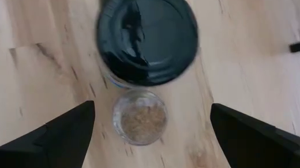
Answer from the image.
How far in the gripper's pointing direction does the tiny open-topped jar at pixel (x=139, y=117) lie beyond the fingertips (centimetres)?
around 0.7 cm
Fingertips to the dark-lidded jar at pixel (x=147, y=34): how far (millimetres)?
around 50 mm
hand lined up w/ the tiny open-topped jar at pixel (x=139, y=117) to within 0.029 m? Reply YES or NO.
YES
